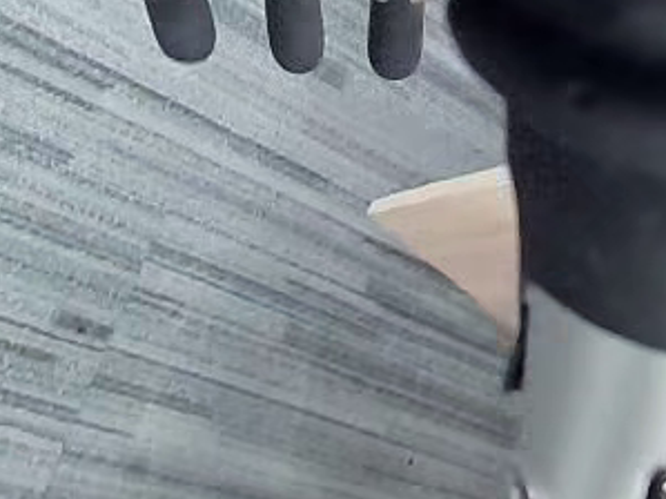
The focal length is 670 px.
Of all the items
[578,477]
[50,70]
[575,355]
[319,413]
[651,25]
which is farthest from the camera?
[319,413]

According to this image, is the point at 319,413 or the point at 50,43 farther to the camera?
the point at 319,413

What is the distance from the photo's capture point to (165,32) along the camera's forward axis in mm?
163

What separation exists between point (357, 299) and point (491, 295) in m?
0.141

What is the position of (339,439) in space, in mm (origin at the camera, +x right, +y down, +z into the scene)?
(8, 189, 702)

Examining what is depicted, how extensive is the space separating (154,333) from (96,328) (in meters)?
0.049

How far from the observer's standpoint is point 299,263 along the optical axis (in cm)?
69.3

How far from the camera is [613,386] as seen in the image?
0.202 ft

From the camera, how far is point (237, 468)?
2.134ft

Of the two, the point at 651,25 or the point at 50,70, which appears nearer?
the point at 651,25

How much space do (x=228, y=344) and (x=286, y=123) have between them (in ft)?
0.750

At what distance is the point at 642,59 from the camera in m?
0.044

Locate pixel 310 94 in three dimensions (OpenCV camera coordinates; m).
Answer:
(-0.023, -0.167, 0.714)

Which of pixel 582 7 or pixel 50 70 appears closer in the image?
pixel 582 7

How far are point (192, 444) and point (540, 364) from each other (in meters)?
0.608

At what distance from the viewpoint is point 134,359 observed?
2.011 ft

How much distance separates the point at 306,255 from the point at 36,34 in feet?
1.047

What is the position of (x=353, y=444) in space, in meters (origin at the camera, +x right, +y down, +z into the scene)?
(0.022, 0.196, 0.709)

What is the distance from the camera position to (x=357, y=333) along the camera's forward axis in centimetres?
72.0

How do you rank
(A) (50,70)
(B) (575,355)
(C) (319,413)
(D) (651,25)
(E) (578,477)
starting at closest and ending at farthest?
(D) (651,25), (B) (575,355), (E) (578,477), (A) (50,70), (C) (319,413)

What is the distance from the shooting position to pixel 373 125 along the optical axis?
747 millimetres

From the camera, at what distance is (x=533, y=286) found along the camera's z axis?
6.4 centimetres

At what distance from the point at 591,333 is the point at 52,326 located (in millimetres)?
584
